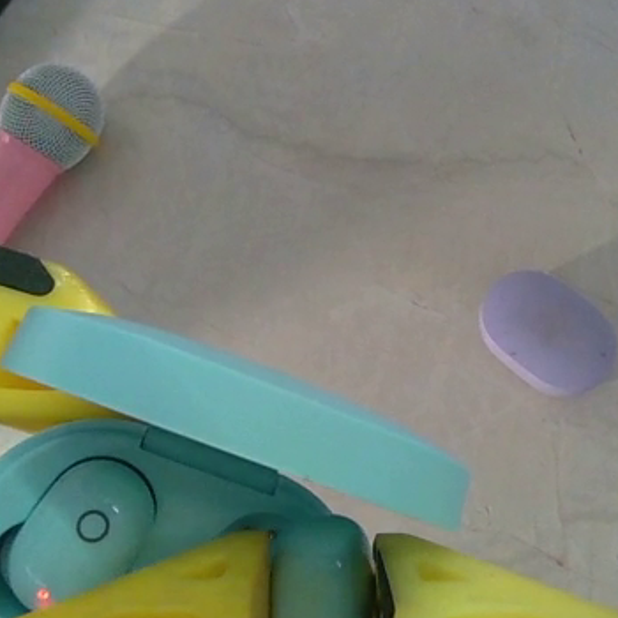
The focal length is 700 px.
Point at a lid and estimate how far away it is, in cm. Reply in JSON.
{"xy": [149, 375], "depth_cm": 6.7}
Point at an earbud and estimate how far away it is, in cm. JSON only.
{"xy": [78, 542], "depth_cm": 8.8}
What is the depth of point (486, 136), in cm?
35.0
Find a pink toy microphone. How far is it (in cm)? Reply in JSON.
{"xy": [50, 115], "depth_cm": 35.1}
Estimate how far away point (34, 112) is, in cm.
34.9
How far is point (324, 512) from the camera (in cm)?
10.3
